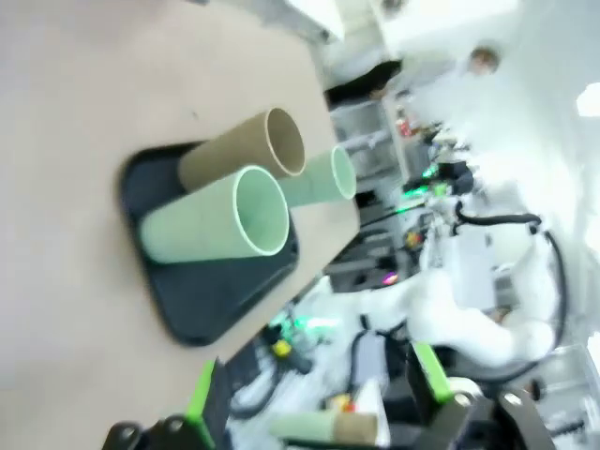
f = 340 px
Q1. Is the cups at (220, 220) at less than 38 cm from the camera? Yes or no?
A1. Yes

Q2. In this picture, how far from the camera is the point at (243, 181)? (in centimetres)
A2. 34.2 cm or so.

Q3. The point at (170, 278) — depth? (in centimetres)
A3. It's roughly 39.7 cm from the lens.

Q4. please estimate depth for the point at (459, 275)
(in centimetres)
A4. I'd estimate 213.6 cm.

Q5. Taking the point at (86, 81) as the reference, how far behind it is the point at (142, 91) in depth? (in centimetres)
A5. By about 7.6 cm.

